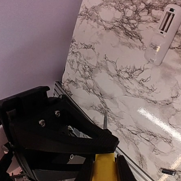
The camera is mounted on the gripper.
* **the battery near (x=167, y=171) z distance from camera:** 0.245 m
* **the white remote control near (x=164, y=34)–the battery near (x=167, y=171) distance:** 0.302 m
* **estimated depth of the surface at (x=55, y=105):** 0.139 m
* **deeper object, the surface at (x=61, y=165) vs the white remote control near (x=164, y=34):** The white remote control near (x=164, y=34)
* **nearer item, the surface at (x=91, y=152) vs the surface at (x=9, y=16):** The surface at (x=91, y=152)
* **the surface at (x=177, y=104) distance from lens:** 0.244 m
